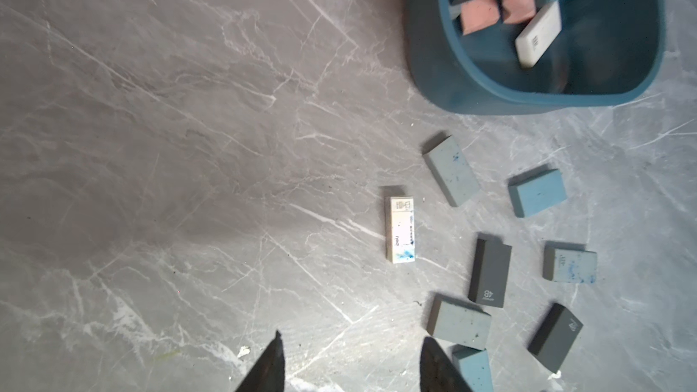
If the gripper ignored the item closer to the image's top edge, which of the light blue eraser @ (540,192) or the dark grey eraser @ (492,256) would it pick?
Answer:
the dark grey eraser
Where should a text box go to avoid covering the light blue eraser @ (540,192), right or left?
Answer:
left
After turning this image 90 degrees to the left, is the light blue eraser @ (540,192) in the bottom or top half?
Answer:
top
